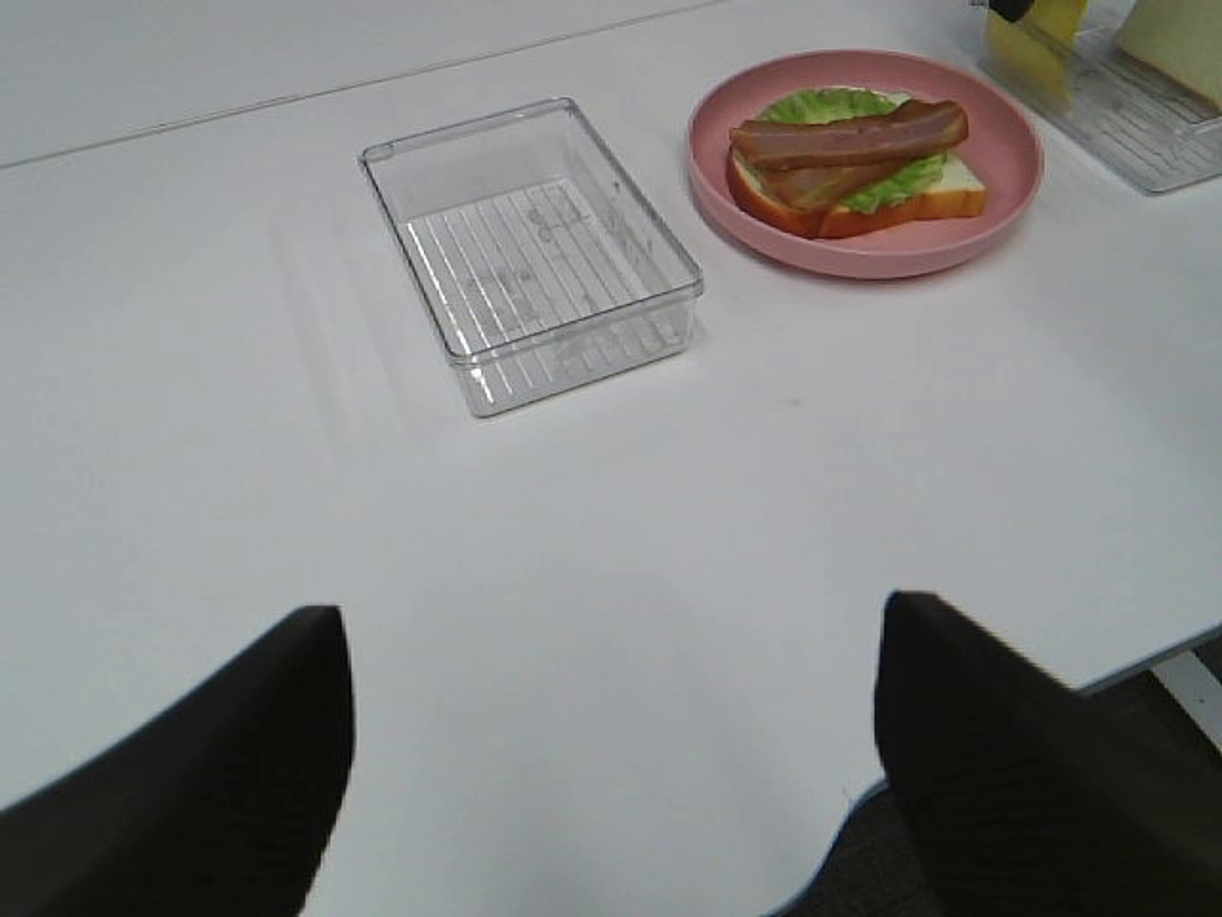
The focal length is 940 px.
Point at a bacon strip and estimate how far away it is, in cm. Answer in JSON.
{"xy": [923, 128], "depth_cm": 55.4}
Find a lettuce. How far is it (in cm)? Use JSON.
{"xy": [808, 106], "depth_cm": 59.6}
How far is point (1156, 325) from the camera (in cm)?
50.3
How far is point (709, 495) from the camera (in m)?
0.440
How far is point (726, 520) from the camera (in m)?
0.431
